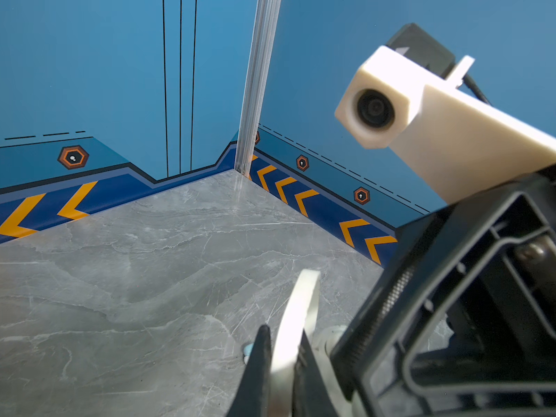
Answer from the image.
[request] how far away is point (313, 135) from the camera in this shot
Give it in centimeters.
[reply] ~65.9 cm.
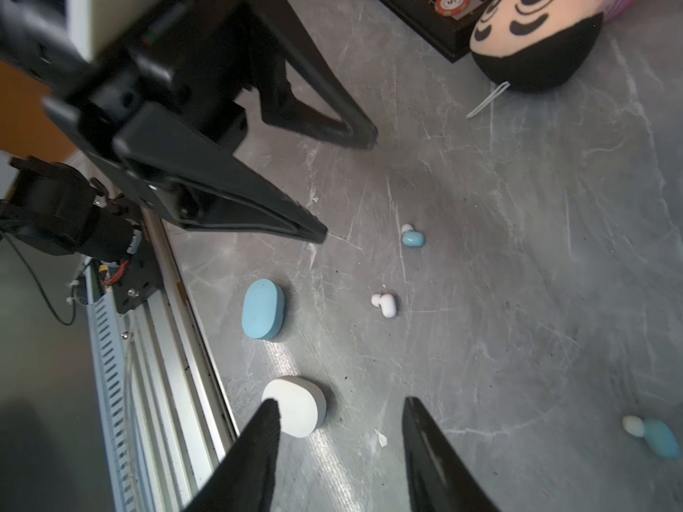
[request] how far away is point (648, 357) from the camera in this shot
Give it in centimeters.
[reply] ~22.1 cm.
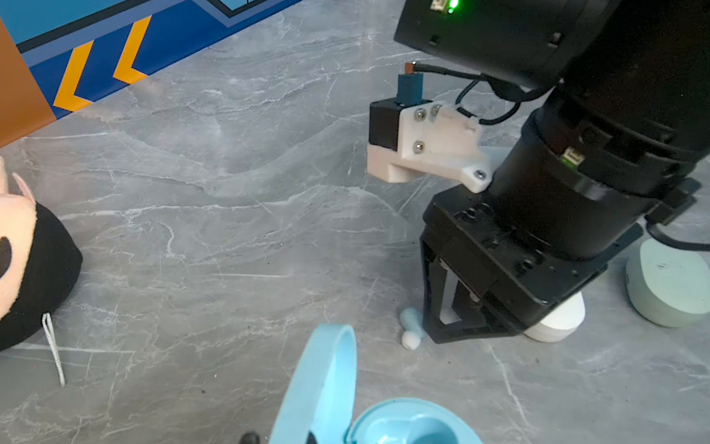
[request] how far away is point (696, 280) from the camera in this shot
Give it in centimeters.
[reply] ~31.2 cm.
